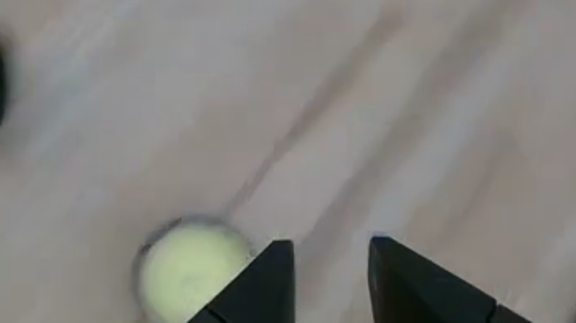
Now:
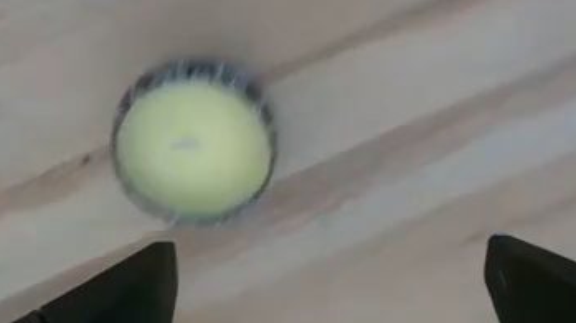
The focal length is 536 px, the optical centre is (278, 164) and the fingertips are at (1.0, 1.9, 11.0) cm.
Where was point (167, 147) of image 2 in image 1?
[178, 287]
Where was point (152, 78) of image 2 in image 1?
[148, 244]
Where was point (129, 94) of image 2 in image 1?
[135, 264]
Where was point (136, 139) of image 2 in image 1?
[153, 290]
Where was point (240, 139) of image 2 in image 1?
[226, 259]
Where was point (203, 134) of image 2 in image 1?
[198, 268]
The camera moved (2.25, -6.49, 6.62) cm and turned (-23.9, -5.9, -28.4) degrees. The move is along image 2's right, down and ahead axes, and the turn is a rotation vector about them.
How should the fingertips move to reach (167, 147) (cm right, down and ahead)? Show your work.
In image 1: (178, 287)
Lens distortion: small
Without the rotation = (178, 287) rotated by (23.9, 5.9, 28.4) degrees = (241, 20)
Disparity in y = 20 − 147 = -127 px
Pixels from centre = 20 − 164 = -144 px
Depth = (focal length × move down − pixels from centre × move ahead) ÷ disparity = (536 × (-6.49) − (-144) × 6.62) ÷ (-127) = (-3478.64 − (-953.28)) ÷ (-127) = -2525.36 ÷ (-127) = 19.9 cm
Right of the camera = (x − centre x) × depth ÷ focal length = (167 − 278) × 19.9 ÷ 536 = -4.1 cm
Down from the camera = (y − centre y) × depth ÷ focal length = (147 − 164) × 19.9 ÷ 536 = -0.6 cm
From the fingertips = (right, down, depth) − fingertips = (-4.1, -0.6, 19.9) − (1.0, 1.9, 11.0) = (-5.1, -2.5, 8.9) cm
Between the fingers? no
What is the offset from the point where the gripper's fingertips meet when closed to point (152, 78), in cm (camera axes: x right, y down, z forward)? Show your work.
In image 1: (148, 244)
Lens distortion: small
Without the rotation = (148, 244) rotated by (23.9, 5.9, 28.4) degrees = (232, -35)
Disparity in y = -35 − 78 = -113 px
Pixels from centre = -35 − 164 = -199 px
Depth = (focal length × move down − pixels from centre × move ahead) ÷ disparity = (536 × (-6.49) − (-199) × 6.62) ÷ (-113) = (-3478.64 − (-1317.38)) ÷ (-113) = -2161.26 ÷ (-113) = 19.1 cm
Right of the camera = (x − centre x) × depth ÷ focal length = (152 − 278) × 19.1 ÷ 536 = -4.5 cm
Down from the camera = (y − centre y) × depth ÷ focal length = (78 − 164) × 19.1 ÷ 536 = -3.1 cm
From the fingertips = (right, down, depth) − fingertips = (-4.5, -3.1, 19.1) − (1.0, 1.9, 11.0) = (-5.5, -5.0, 8.1) cm
Between the fingers? no
